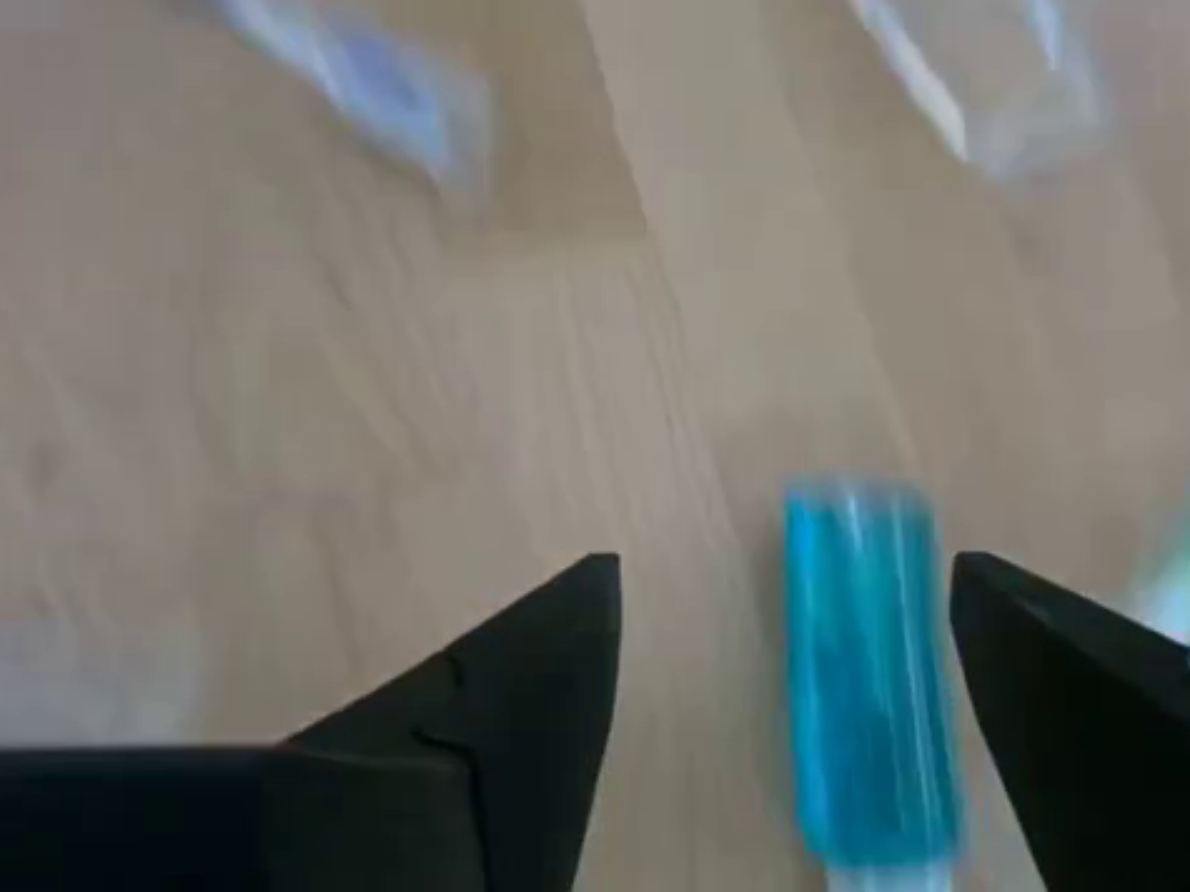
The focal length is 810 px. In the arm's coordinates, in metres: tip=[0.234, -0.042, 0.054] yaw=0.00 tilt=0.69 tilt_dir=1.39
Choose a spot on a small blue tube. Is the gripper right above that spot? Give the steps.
Small blue tube: at (868, 667)
Going straight down, the gripper lands at: (715, 626)
Gap right in the image ≈ 0.027 m
Gap up in the image ≈ -0.009 m
Image right, in the arm's axes = (cos(yaw), sin(yaw)) = (cos(0.00), sin(0.00)) = (1.000, 0.000)
Image up, in the arm's axes = (-sin(yaw), cos(yaw)) = (0.000, 1.000)
Move = gap right * image right + gap up * image up = 0.027 * (1.000, 0.000) + (-0.009) * (0.000, 1.000) = (0.027, -0.009) m
Goal = tip + move = (0.234, -0.042) + (0.027, -0.009) = (0.261, -0.051) m
Length of the move = sqrt(0.027^2 + (-0.009)^2) = 0.028 m
Lined up (within 0.02 m)? 0.028 >= 0.02, so no
